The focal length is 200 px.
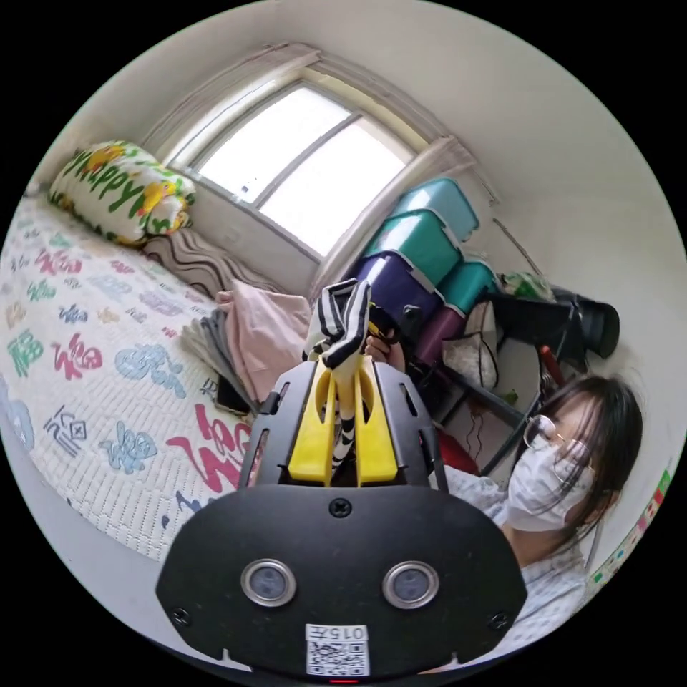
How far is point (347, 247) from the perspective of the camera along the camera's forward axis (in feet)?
3.927

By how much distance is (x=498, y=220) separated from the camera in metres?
1.374

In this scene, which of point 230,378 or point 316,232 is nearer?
point 230,378

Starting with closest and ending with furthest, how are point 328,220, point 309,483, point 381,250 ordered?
point 309,483
point 381,250
point 328,220

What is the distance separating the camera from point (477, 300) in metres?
1.000

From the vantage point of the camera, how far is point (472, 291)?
3.215 feet

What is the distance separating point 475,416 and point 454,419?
0.144 meters

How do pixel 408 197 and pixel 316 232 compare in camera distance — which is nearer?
pixel 408 197

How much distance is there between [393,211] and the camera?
116.9cm

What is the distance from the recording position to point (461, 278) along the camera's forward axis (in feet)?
3.416

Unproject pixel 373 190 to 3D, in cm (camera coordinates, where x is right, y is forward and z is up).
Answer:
(23.3, 138.3, 135.2)

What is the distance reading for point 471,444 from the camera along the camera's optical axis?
1019 millimetres

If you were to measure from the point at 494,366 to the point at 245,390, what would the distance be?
1.006 m

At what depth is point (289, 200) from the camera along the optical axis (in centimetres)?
128.4

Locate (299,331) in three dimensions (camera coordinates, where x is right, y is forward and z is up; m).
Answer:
(-0.154, 0.644, 0.059)

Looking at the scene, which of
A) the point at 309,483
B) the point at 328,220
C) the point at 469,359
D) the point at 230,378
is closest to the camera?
the point at 309,483

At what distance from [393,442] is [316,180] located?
1.869m

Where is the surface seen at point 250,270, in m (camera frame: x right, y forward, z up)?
(-0.588, 1.087, 0.479)

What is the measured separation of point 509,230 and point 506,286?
1.224m

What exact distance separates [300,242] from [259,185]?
2.159ft

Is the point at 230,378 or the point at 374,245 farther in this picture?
the point at 374,245

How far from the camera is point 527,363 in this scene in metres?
0.963

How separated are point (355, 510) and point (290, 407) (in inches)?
2.01
